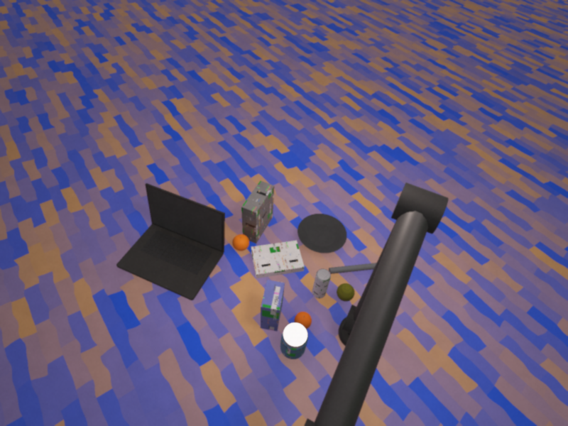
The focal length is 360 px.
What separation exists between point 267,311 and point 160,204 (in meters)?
0.619

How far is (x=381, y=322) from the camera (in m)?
0.699

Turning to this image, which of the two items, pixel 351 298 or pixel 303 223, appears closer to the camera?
pixel 351 298

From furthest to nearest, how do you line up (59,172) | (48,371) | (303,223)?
(59,172), (303,223), (48,371)

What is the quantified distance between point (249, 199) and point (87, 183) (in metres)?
0.834

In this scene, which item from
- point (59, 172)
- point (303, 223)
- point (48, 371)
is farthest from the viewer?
point (59, 172)

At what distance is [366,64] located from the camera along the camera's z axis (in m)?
2.572

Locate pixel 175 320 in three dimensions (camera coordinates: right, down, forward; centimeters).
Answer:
(-38.3, 38.0, 126.6)

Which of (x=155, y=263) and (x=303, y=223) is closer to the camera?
(x=155, y=263)

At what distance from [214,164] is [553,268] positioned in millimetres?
1584

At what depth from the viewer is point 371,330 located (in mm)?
693

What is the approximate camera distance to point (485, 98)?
2.363 metres

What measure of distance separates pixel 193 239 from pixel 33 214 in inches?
27.96

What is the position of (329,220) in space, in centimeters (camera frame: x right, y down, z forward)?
(20.0, 3.3, 158.8)

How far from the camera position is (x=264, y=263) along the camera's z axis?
4.610 ft

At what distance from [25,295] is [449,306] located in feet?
5.154

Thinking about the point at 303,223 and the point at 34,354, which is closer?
the point at 34,354

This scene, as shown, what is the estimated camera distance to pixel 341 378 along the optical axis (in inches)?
26.32

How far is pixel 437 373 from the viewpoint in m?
1.200

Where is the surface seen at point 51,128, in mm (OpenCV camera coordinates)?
(-1239, -448, 1906)

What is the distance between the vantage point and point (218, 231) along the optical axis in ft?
4.531

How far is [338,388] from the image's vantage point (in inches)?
26.03

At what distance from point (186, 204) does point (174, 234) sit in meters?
0.201
